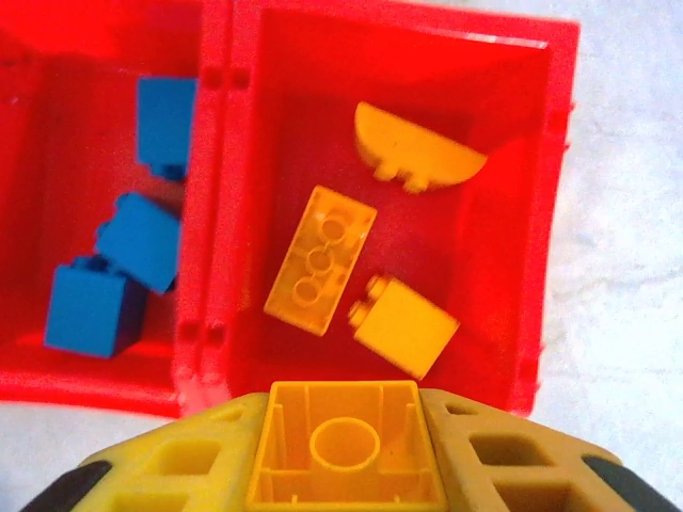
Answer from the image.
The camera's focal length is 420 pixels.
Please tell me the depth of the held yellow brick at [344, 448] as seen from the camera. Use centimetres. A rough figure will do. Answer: 8
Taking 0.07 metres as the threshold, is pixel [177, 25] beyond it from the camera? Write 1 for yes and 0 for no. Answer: 1
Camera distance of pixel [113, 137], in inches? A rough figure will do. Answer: 9
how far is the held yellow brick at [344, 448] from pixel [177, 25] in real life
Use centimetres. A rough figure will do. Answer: 16
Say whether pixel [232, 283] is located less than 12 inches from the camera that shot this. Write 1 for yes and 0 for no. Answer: 1
